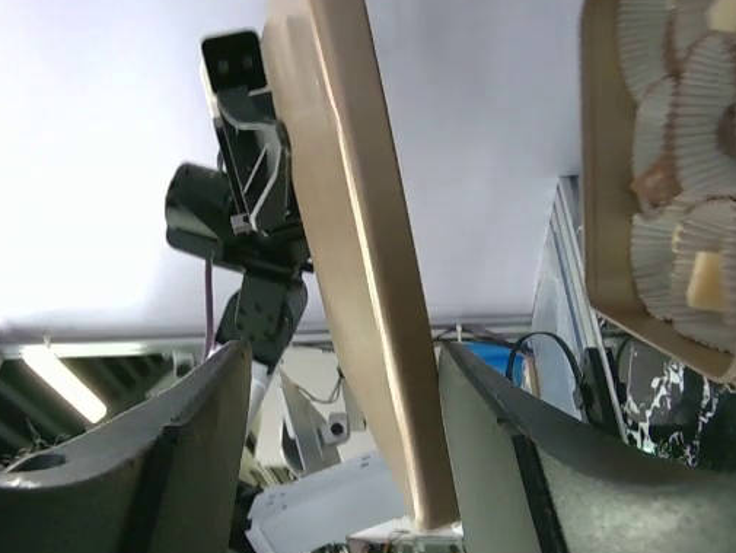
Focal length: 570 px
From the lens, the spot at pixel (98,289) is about 86.3 cm away.
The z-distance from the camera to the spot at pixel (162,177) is 67.2 cm.
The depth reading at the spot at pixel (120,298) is 87.9 cm.
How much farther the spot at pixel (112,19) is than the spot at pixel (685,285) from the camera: 23.0 cm.
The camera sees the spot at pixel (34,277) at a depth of 84.5 cm.
